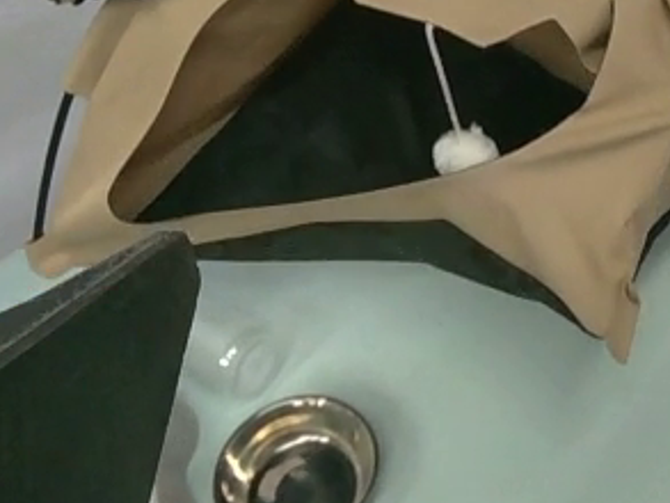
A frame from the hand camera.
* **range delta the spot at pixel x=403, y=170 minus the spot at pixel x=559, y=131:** 14.4 cm
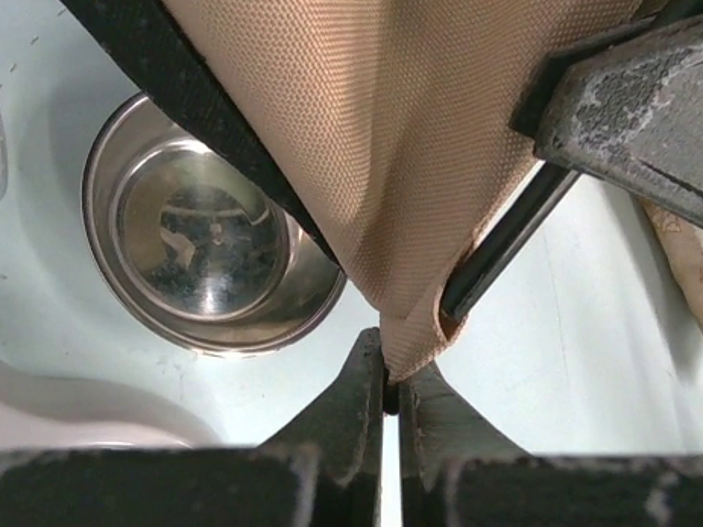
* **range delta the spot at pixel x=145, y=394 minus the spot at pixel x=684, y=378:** -26.1 cm
